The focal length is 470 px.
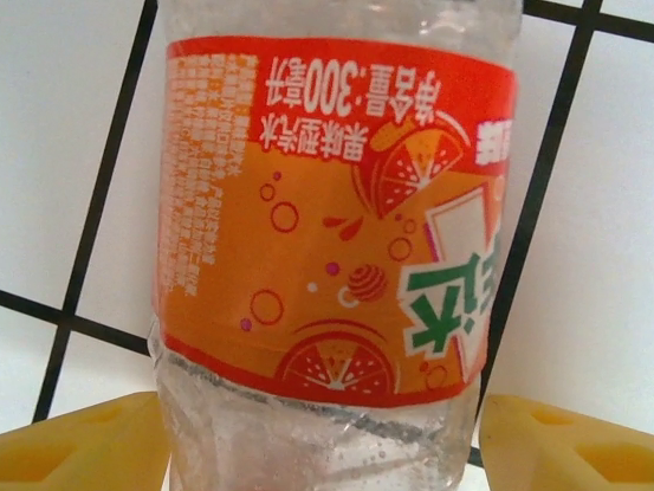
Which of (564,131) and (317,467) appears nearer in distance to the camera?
(317,467)

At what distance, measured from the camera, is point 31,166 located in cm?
11.7

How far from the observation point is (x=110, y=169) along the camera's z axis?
0.375ft

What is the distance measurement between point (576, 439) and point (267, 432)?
0.048m

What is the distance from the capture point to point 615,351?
102mm

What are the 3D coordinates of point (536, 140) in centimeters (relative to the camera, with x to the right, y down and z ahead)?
(4.6, -2.3, 10.4)

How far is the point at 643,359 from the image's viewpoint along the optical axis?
10.1cm

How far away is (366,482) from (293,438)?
14 mm

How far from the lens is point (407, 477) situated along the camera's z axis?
0.251 ft

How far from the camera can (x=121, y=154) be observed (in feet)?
0.374

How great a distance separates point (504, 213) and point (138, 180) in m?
0.086

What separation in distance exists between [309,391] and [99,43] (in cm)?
10.1

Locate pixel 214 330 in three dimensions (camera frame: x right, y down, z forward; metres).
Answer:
(-0.017, 0.013, 0.072)

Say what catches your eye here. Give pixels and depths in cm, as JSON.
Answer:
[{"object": "bottle", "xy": [332, 220], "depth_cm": 6.8}]

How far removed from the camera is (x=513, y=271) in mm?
104

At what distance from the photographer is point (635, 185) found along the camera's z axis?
0.101 m

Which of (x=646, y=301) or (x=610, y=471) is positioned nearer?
(x=610, y=471)
